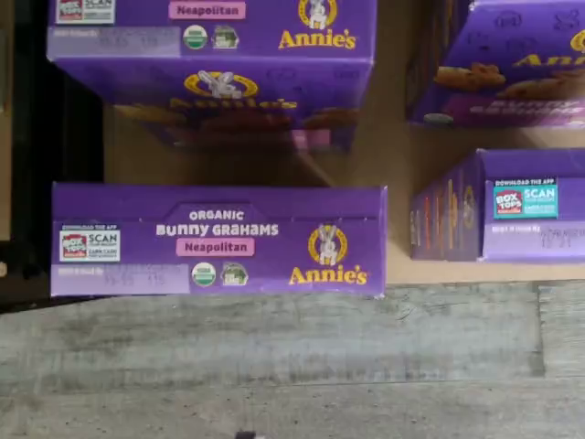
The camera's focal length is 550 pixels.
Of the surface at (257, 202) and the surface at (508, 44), the surface at (508, 44) is lower.
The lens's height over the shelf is 42.1 cm.
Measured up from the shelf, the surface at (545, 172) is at 20.3 cm.
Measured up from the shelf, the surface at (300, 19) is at 20.1 cm.
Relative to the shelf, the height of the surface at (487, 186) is 20.3 cm.
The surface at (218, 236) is 20.1 cm above the shelf.
